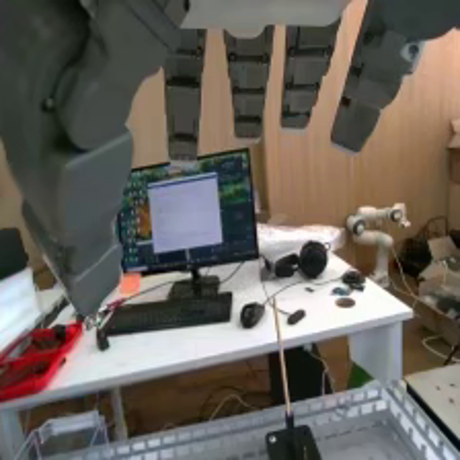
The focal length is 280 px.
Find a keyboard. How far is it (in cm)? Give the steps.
Location: (173, 313)
Opposite edges: (108, 321), (231, 306)
Apparent size = sqrt((231 - 108)^2 + (321 - 306)^2) = 124 px
Physical size: about 43.2 cm
Depth = focal length * physical size / apparent size = 280 * 43.2 / 124 = 97.5 cm
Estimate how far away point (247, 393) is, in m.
1.74
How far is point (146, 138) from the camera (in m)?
2.59
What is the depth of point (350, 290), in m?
0.95
